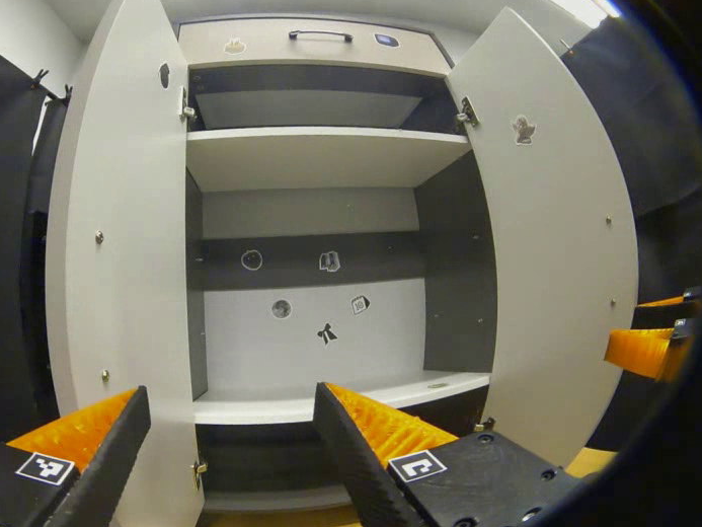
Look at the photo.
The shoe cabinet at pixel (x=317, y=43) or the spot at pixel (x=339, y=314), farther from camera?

That's the spot at pixel (x=339, y=314).

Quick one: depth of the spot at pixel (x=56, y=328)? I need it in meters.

Around 0.106 meters.

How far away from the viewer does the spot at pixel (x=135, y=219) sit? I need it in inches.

Its depth is about 8.0 inches.

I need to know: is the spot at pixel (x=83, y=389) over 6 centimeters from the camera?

Yes

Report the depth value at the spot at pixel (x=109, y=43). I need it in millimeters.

I'd estimate 127 millimeters.

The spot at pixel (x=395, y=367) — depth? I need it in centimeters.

The camera is 70.8 centimeters from the spot at pixel (x=395, y=367).

